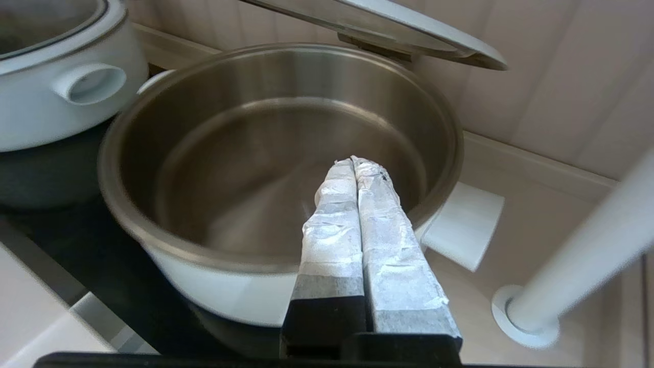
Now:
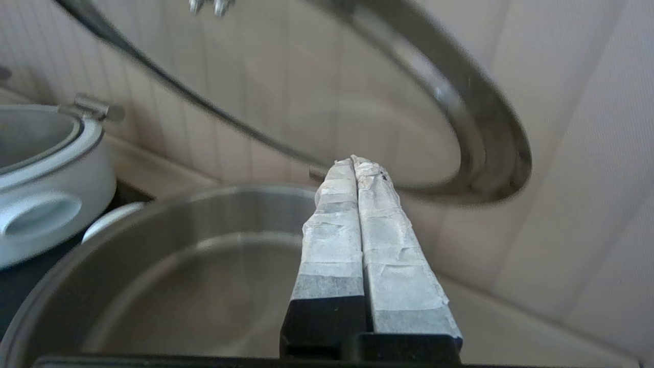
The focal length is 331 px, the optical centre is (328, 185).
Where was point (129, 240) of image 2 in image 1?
[179, 97]
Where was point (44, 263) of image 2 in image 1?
[104, 132]
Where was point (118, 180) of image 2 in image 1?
[149, 62]
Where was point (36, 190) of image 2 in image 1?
[83, 61]
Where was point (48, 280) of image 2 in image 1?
[122, 121]
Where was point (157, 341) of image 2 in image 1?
[215, 182]
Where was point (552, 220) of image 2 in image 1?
[579, 59]
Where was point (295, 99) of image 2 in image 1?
out of view
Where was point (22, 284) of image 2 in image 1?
[91, 148]
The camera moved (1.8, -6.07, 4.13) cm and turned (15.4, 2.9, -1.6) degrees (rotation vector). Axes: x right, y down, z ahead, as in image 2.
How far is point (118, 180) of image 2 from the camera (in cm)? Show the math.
Same point in image 1: (149, 62)
Lens distortion: small
Without the rotation = (149, 62) rotated by (-15.4, -2.9, 1.6) degrees = (141, 149)
Shift in y = 149 − 180 = -31 px
Pixels from centre = 149 − 185 = -36 px
Depth = (focal length × move down − pixels from centre × move ahead) ÷ shift = (331 × (-6.07) − (-36) × 4.13) ÷ (-31) = (-2009.17 − (-148.68)) ÷ (-31) = -1860.49 ÷ (-31) = 60.0 cm
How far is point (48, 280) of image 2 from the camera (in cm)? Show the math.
Same point in image 1: (122, 121)
Lens distortion: small
Without the rotation = (122, 121) rotated by (-15.4, -2.9, 1.6) degrees = (103, 204)
Shift in y = 204 − 280 = -76 px
Pixels from centre = 204 − 185 = 19 px
Depth = (focal length × move down − pixels from centre × move ahead) ÷ shift = (331 × (-6.07) − 19 × 4.13) ÷ (-76) = (-2009.17 − 78.47) ÷ (-76) = -2087.64 ÷ (-76) = 27.5 cm
